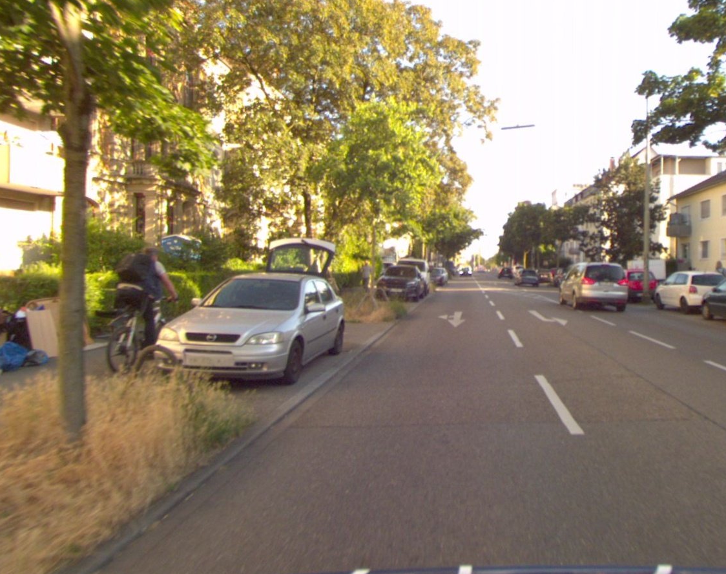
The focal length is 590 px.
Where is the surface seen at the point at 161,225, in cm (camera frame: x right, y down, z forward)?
(-829, -266, 2737)

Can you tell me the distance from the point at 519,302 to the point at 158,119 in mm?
19334

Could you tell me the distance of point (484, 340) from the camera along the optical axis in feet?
41.3

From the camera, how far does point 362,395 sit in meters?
7.95

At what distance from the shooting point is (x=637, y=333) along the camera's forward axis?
13062mm

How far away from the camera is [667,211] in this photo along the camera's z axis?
5180cm

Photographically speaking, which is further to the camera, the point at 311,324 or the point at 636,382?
the point at 311,324

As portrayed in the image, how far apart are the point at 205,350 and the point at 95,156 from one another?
1989 cm

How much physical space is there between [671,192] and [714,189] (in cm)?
1210

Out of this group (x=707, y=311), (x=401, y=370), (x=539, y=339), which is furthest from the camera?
(x=707, y=311)

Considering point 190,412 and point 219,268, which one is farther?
point 219,268

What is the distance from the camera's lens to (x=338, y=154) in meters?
17.2

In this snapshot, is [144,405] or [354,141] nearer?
[144,405]

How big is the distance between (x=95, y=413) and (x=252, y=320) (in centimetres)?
273

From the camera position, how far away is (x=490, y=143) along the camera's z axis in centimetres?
2774

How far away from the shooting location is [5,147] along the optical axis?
60.7 ft

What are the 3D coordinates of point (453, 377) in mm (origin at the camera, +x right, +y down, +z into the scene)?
(1426, 1332, 8636)

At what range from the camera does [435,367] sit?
9.69 m

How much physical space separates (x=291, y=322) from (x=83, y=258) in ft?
48.9

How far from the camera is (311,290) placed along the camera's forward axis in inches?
365

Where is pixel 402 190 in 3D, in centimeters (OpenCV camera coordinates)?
(130, -275, 1674)

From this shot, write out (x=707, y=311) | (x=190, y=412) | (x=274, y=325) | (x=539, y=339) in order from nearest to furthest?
(x=190, y=412) < (x=274, y=325) < (x=539, y=339) < (x=707, y=311)

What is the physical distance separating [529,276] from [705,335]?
105 ft
